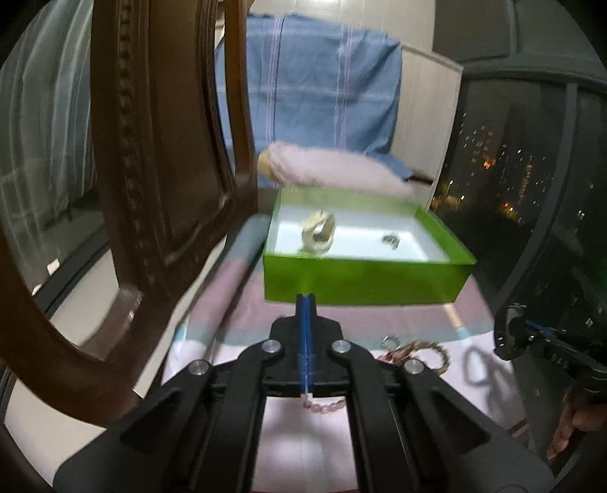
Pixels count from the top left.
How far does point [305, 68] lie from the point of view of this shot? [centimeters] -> Depth: 84.8 centimeters.
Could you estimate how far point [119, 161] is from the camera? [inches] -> I'd estimate 4.2 inches.
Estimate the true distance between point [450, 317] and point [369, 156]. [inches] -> Approximately 34.8 inches.
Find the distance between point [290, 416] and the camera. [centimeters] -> I'd say 15.7 centimeters.
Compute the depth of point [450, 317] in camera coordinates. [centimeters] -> The depth is 26.4 centimeters.
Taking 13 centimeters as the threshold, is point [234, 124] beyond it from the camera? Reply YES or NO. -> YES
